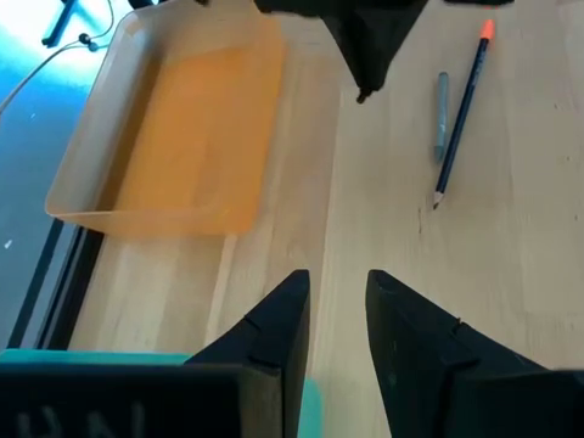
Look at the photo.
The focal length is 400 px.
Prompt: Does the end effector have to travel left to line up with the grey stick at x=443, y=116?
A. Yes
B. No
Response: B. No

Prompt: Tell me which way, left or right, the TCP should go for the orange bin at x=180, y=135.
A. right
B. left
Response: B. left

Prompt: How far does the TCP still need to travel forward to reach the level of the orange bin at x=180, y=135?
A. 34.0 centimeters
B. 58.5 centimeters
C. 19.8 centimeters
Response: A. 34.0 centimeters

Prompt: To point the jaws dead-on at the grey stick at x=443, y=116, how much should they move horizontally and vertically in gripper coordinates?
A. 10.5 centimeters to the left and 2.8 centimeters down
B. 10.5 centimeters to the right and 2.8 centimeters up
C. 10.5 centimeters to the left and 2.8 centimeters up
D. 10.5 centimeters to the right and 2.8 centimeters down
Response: B. 10.5 centimeters to the right and 2.8 centimeters up

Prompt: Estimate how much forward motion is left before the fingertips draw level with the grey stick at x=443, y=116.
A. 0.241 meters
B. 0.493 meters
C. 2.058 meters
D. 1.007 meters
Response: A. 0.241 meters

